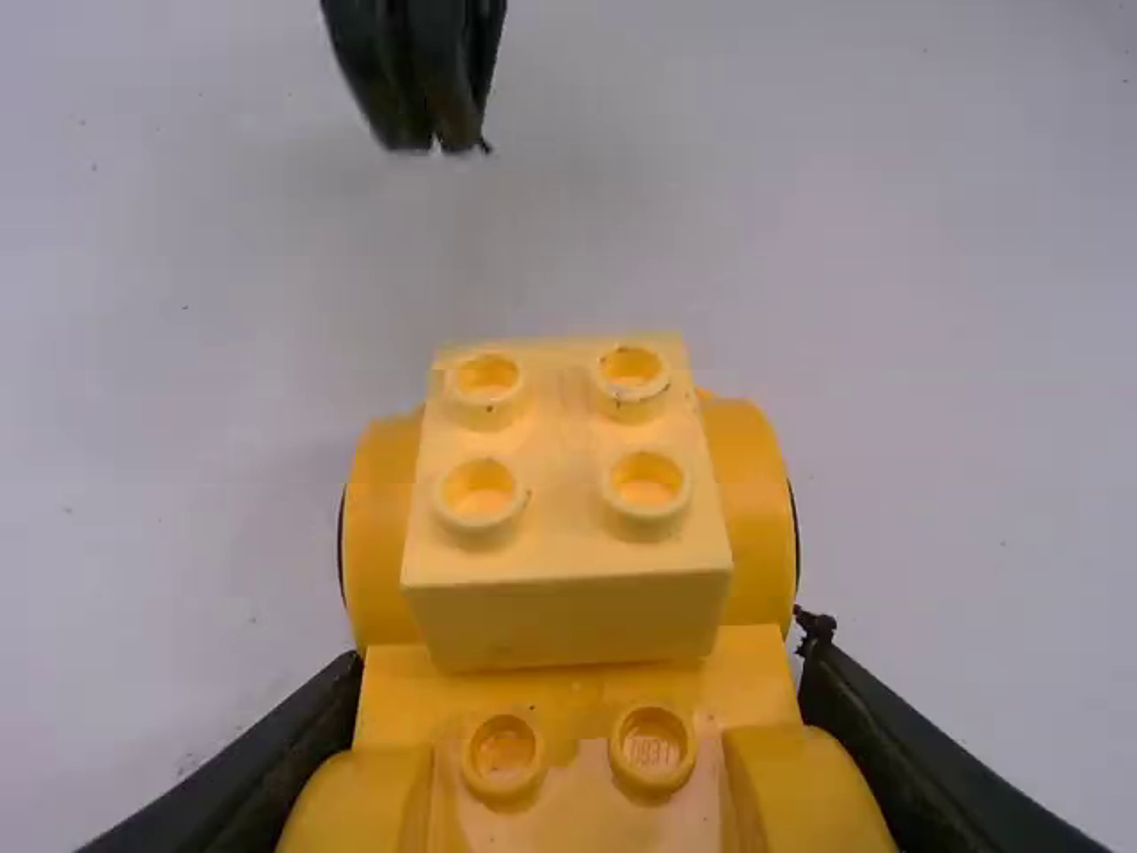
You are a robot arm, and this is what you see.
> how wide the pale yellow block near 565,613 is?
3.1 cm
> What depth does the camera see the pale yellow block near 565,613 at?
6.9 cm
